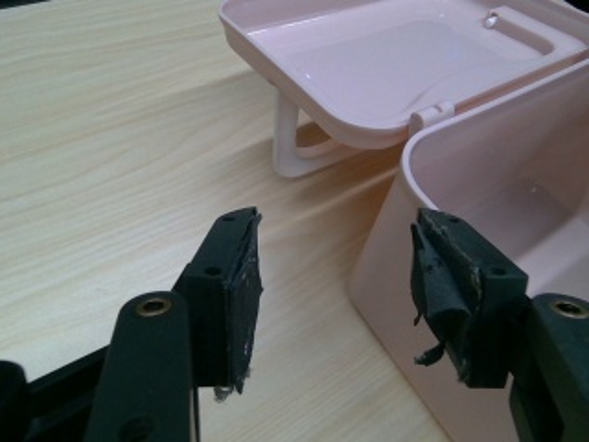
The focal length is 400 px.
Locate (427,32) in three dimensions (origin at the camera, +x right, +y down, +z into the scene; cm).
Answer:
(9.7, -13.7, 28.6)

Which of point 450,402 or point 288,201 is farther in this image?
point 288,201

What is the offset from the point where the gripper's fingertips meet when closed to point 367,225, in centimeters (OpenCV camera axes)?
(4.1, -0.4, 18.0)

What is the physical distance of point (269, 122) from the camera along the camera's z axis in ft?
1.12

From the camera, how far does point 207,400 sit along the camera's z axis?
0.722ft

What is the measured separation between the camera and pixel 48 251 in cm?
25.9

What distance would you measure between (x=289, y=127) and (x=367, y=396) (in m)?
0.17

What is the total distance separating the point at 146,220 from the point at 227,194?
0.06 metres

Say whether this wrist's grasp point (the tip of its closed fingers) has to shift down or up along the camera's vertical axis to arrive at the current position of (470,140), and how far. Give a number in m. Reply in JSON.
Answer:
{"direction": "up", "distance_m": 0.049}

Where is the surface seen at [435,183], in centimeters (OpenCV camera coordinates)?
(8.0, -2.2, 22.6)

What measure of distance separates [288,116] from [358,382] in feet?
0.53

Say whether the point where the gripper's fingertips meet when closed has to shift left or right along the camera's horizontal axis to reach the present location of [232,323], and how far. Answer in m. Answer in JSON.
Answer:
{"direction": "left", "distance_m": 0.024}

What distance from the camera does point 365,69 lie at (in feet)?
0.82

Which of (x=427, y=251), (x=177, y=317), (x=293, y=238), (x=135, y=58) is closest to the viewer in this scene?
(x=177, y=317)

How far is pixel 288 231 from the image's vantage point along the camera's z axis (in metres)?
0.28

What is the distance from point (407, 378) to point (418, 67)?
193mm

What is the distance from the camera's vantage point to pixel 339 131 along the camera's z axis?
0.616 feet

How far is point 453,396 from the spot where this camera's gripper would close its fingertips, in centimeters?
13.5

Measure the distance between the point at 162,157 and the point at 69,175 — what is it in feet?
0.22

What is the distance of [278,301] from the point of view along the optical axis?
0.26m

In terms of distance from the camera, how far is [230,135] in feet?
1.08

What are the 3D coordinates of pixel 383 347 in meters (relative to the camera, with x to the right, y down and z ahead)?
(0.055, 0.078, 0.245)

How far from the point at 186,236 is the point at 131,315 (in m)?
0.21

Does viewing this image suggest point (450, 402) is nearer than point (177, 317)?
No

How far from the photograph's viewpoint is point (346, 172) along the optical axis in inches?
12.58

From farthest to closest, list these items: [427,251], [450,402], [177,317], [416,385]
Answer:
1. [416,385]
2. [450,402]
3. [427,251]
4. [177,317]
